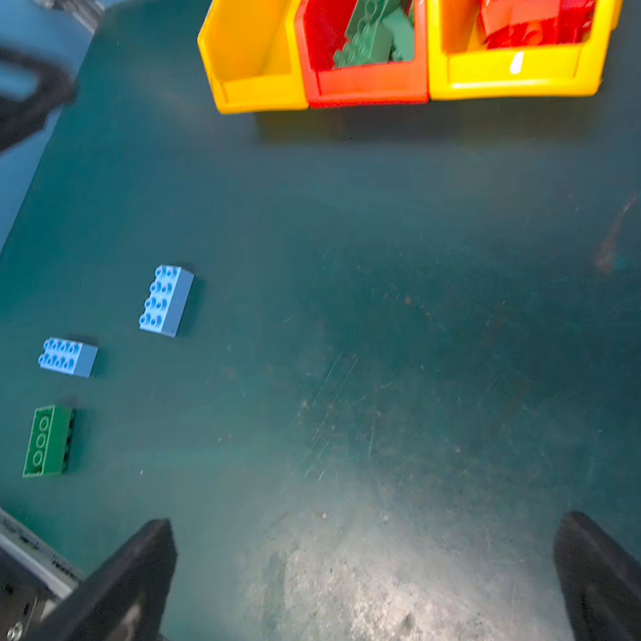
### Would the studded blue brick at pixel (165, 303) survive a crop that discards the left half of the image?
no

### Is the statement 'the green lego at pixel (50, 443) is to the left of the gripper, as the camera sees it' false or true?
true

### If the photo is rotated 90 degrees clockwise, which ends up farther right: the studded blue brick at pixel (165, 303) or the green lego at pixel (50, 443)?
the studded blue brick

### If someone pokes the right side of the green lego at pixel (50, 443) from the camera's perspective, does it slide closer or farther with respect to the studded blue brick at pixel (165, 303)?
farther

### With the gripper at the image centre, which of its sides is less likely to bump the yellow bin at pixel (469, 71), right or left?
left

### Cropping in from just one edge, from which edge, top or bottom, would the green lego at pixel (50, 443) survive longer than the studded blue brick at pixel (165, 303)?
top

